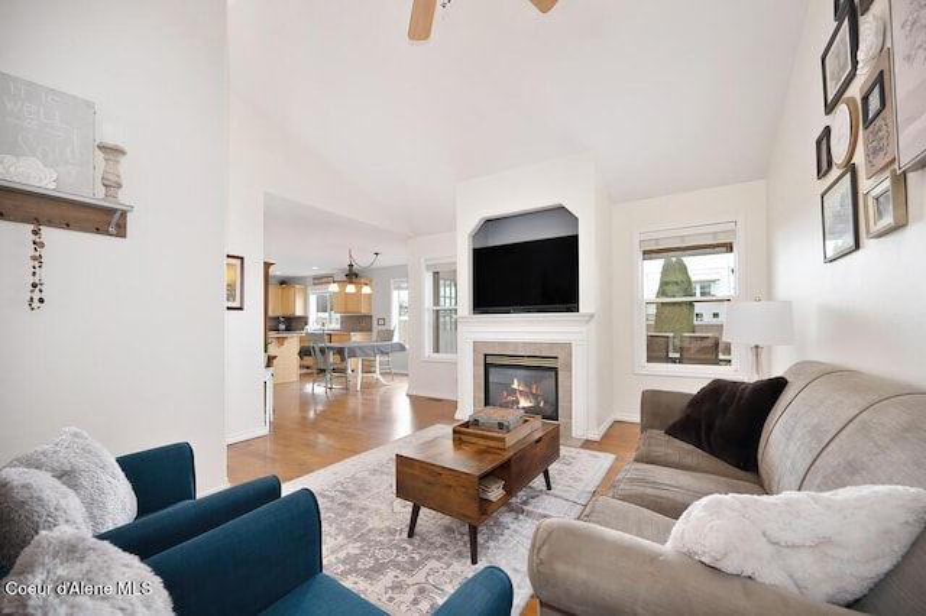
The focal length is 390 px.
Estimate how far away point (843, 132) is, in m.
1.777
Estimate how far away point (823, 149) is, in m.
2.080
